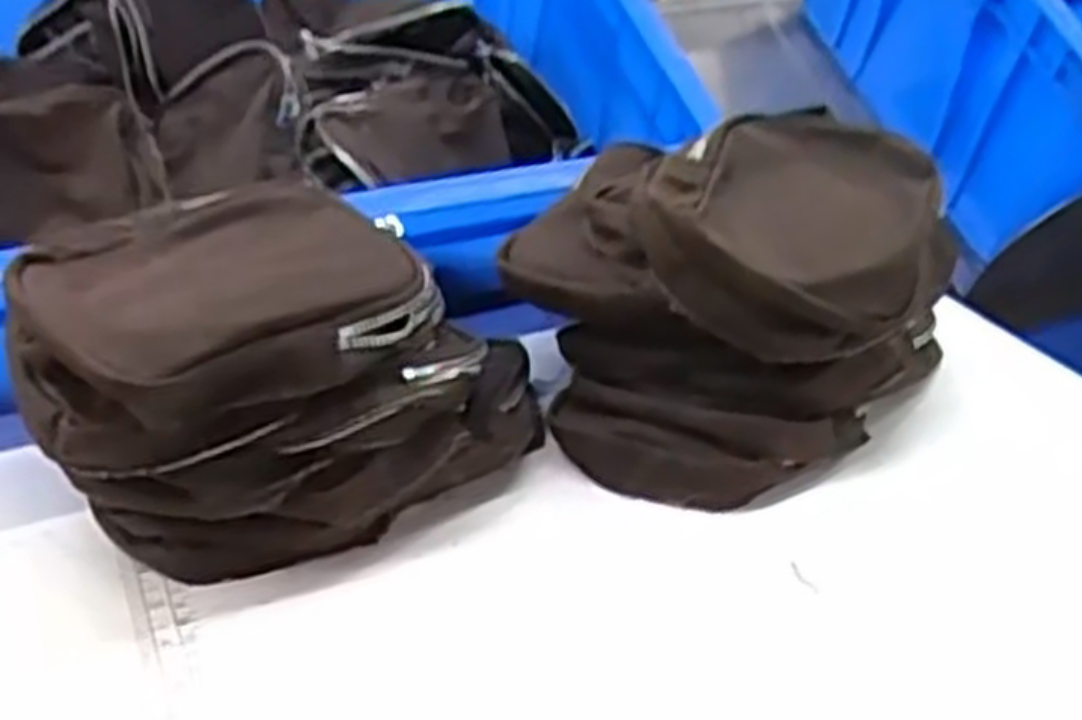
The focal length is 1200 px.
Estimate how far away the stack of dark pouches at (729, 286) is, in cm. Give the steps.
Opposite edges: (499, 268), (954, 268)
Actual size ≈ 21.5 cm
Size in pixels = 954 - 499 = 455 px
Distance = focal length × actual size / size in pixels = 1200 × 21.5 / 455 = 56.7 cm
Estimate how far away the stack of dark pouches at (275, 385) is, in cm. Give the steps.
Opposite edges: (44, 452), (519, 344)
Actual size ≈ 20.2 cm
Size in pixels = √((519 - 44)² + (452 - 344)²) = 487 px
Distance = focal length × actual size / size in pixels = 1200 × 20.2 / 487 = 49.8 cm
